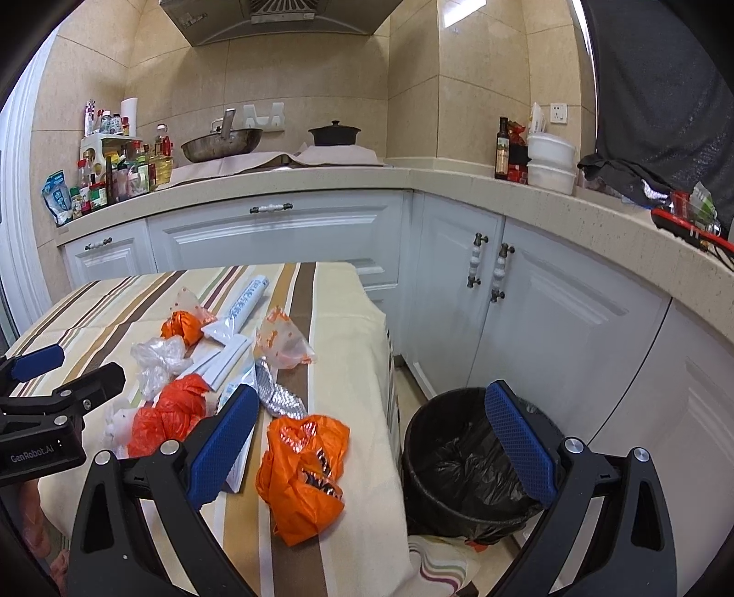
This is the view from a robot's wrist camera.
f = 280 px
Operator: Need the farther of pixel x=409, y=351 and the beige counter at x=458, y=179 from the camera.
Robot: pixel x=409, y=351
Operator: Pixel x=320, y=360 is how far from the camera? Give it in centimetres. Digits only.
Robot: 27.8
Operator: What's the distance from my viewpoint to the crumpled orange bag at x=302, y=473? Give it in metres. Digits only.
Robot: 0.129
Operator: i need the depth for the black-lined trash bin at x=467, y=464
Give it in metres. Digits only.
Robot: 0.439
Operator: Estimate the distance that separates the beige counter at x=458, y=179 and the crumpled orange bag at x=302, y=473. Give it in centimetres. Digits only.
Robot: 59.4
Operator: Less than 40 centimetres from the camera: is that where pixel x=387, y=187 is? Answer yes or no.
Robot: no
